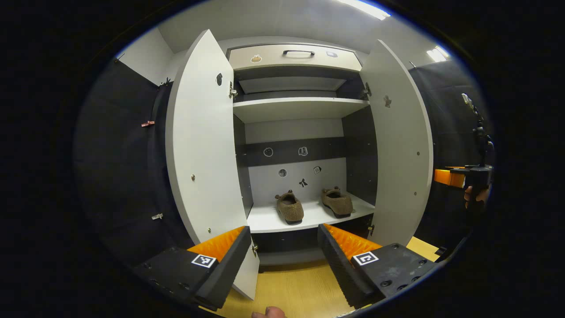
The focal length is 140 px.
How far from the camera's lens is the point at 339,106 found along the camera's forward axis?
47.5 cm

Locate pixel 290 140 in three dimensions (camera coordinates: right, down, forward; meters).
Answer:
(0.040, -0.109, 0.660)

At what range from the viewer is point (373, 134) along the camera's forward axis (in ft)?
1.399

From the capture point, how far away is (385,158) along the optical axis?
14.41 inches

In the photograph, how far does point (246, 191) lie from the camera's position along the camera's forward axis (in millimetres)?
536

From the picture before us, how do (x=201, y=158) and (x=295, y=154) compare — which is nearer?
(x=201, y=158)

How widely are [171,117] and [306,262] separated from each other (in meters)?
0.603

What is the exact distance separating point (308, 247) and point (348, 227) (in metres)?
0.232

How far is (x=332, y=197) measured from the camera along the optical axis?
51.0 centimetres

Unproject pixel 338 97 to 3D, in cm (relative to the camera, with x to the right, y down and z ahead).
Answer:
(29.7, -37.9, 63.6)

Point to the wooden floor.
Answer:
(300, 296)

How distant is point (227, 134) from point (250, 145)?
304 millimetres

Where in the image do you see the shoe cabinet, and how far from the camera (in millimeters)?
(295, 110), 515 millimeters

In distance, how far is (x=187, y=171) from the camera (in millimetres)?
155

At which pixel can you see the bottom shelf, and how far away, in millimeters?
(265, 221), 455 millimeters

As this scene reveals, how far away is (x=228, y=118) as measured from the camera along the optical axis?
1.145 ft

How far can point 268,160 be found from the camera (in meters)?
0.652

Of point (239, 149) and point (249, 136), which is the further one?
point (249, 136)

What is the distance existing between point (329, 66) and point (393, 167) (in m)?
0.451
